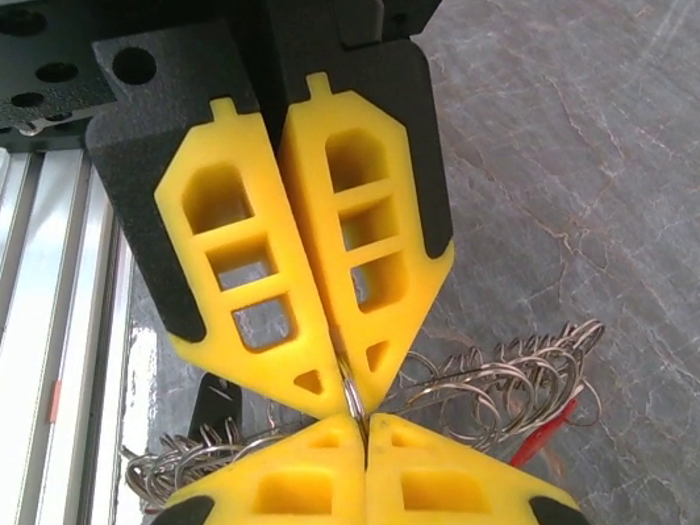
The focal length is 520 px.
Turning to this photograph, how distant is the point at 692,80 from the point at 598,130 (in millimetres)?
110

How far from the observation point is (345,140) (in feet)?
0.30

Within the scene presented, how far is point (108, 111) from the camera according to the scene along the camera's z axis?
7.9 centimetres

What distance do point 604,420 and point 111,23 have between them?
0.25 metres

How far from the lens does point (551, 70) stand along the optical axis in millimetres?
377

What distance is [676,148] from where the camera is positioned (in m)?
0.34

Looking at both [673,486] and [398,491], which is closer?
[398,491]

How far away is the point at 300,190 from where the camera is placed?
3.65 inches

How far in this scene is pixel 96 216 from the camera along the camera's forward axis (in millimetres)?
294

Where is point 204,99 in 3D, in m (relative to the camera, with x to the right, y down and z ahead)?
(-0.023, -0.026, 0.082)

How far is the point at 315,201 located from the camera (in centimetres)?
9.0

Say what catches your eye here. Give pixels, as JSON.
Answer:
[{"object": "keyring", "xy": [509, 376]}]

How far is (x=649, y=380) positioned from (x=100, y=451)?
26.2 cm

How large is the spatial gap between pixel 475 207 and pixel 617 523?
174 mm

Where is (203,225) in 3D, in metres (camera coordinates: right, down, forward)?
(-0.027, -0.007, 0.094)

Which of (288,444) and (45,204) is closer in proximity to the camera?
(288,444)

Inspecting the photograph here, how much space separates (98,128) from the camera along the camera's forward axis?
7.9cm

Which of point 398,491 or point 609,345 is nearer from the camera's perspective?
point 398,491
